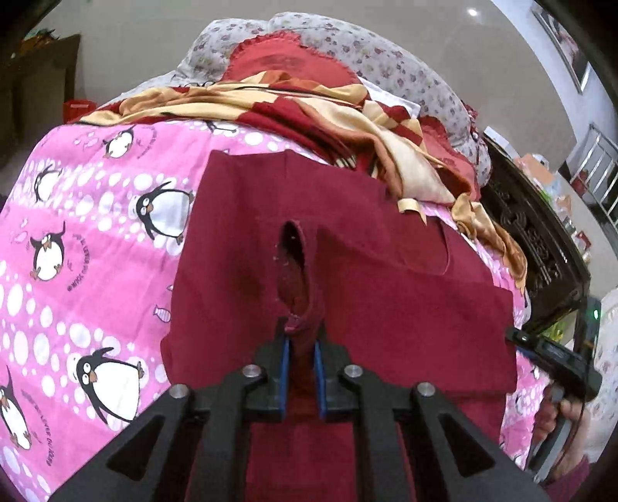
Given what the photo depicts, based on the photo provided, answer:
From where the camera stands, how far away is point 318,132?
243 millimetres

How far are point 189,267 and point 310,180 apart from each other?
4.74 inches

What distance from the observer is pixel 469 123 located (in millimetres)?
683

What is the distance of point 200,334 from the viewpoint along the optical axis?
0.125 meters

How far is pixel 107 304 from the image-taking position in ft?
0.407

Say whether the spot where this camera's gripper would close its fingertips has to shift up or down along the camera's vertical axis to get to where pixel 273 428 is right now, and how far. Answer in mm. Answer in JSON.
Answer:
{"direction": "down", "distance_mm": 66}

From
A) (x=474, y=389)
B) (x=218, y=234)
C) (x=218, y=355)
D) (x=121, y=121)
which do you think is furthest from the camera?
(x=121, y=121)

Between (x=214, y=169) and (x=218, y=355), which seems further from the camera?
(x=214, y=169)

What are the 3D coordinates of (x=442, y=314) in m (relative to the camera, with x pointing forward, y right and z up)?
(0.188, 0.134, -0.047)

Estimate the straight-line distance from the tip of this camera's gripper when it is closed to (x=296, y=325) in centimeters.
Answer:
3.3

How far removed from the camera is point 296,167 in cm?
19.1

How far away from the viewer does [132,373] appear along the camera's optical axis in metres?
0.114

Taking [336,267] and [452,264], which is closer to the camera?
[336,267]

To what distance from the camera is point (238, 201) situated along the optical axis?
15.8 cm

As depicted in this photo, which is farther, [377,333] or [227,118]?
[227,118]

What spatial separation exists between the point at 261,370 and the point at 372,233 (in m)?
0.156

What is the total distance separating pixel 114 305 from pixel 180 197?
0.321 feet

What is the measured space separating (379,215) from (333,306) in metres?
0.105

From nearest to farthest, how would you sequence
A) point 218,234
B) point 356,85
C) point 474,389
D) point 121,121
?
point 218,234 → point 474,389 → point 121,121 → point 356,85

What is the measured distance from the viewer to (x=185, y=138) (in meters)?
0.189

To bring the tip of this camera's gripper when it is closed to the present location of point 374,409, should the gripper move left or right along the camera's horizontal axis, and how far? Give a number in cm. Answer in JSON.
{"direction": "right", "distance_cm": 2.3}

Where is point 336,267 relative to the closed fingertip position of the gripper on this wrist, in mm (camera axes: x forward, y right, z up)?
(40, 27, 32)

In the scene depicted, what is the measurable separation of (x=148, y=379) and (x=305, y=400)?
0.337ft

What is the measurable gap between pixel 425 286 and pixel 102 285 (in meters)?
0.267

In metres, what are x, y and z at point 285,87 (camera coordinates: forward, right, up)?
(0.329, -0.023, 0.310)

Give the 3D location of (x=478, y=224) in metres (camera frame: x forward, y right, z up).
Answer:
(0.412, 0.403, 0.090)

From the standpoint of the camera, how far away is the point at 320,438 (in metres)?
0.125
